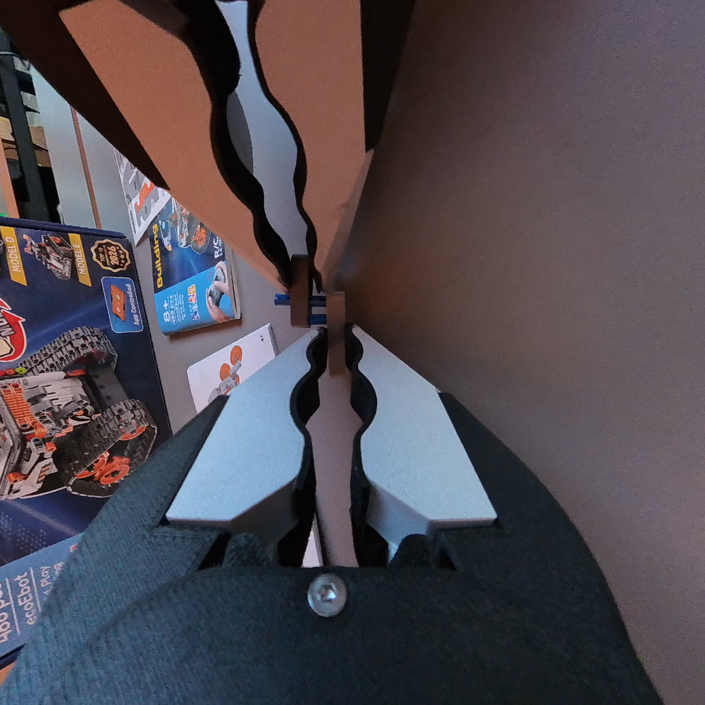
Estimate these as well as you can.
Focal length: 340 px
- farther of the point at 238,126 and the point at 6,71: point at 6,71
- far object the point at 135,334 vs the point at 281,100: point at 135,334
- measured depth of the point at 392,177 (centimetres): 13.2
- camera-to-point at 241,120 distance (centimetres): 12.9
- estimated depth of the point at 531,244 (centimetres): 10.5
